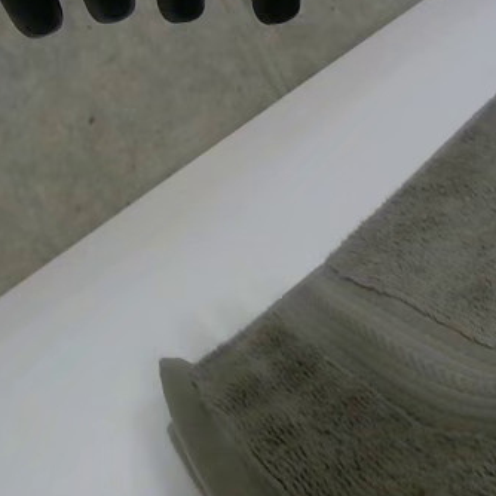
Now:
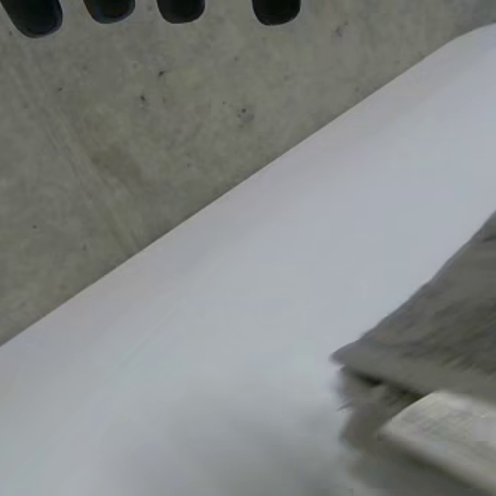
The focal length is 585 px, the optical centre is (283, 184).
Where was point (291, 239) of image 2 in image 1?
[458, 61]
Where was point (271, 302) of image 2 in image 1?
[451, 108]
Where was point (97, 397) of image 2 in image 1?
[289, 194]
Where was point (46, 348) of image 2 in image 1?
[220, 170]
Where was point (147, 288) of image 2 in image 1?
[310, 117]
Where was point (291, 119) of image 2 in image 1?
out of view
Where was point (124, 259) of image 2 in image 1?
[274, 99]
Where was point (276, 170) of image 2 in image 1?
[421, 12]
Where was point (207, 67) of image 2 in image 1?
out of view
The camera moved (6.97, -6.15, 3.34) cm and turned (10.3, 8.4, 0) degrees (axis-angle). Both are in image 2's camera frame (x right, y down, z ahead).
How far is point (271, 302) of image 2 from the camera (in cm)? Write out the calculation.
Same point in image 1: (451, 108)
Lens distortion: small
Without the rotation = (451, 108) rotated by (-10.3, -8.4, 0) degrees = (360, 214)
Shift in x = 360 - 271 = 89 px
Pixels from centre = 360 - 283 = 77 px
Depth = (focal length * move right - pixels from centre * move ahead) / shift = (585 * 6.97 - 77 * 3.34) / 89 = (4077.45 - 257.18) / 89 = 3820.27 / 89 = 42.9 cm
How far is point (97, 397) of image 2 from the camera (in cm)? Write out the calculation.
Same point in image 1: (289, 194)
Lens distortion: small
Without the rotation = (289, 194) rotated by (-10.3, -8.4, 0) degrees = (202, 301)
Shift in x = 202 - 97 = 105 px
Pixels from centre = 202 - 283 = -81 px
Depth = (focal length * move right - pixels from centre * move ahead) / shift = (585 * 6.97 - (-81) * 3.34) / 105 = (4077.45 - (-270.54)) / 105 = 4347.99 / 105 = 41.4 cm
